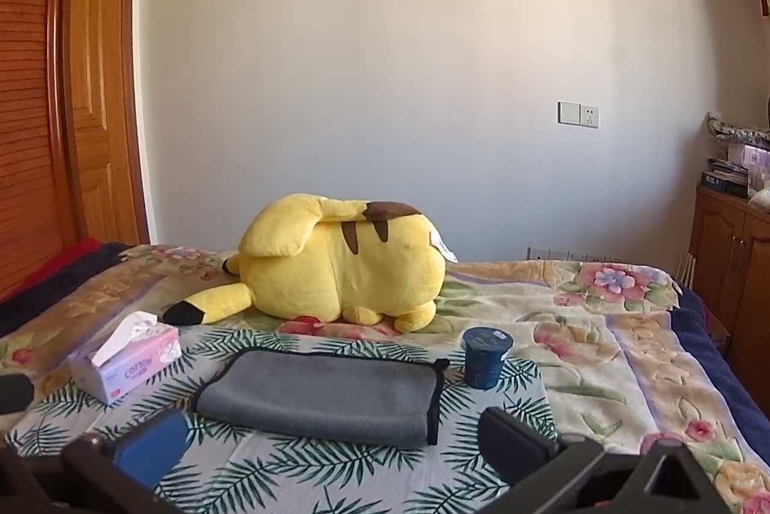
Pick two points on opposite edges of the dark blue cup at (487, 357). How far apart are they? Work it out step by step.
Physical span ~ 8.3 cm
Endpoints: (487, 327), (487, 388)
Span in the image = 388 - 327 = 61 px
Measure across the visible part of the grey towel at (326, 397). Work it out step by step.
Physical span ~ 29.3 cm
Endpoints: (202, 389), (437, 405)
Span in the image = sqrt((437 - 202)**2 + (405 - 389)**2) = 236 px
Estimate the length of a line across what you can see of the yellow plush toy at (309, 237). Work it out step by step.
Physical span ~ 21.9 cm
Endpoints: (307, 315), (311, 195)
Span in the image = sqrt((311 - 307)**2 + (315 - 195)**2) = 120 px
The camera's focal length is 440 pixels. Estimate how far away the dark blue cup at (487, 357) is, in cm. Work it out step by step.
Distance = focal length * physical span / span in the image = 440 * 8.3 / 61 = 59.9 cm
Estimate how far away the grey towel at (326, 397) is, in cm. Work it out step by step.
Distance = focal length * physical span / span in the image = 440 * 29.3 / 236 = 54.6 cm
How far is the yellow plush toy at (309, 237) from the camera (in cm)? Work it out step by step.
Distance = focal length * physical span / span in the image = 440 * 21.9 / 120 = 80.3 cm
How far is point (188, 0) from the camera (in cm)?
157.4
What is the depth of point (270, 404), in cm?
52.9
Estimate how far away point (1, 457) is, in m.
0.07
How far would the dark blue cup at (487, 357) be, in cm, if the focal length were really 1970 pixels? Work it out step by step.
Distance = focal length * physical span / span in the image = 1970 * 8.3 / 61 = 268.0 cm
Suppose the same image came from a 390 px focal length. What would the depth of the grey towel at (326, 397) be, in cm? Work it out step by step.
Distance = focal length * physical span / span in the image = 390 * 29.3 / 236 = 48.4 cm
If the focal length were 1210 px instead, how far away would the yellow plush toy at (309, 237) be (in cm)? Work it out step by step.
Distance = focal length * physical span / span in the image = 1210 * 21.9 / 120 = 220.8 cm
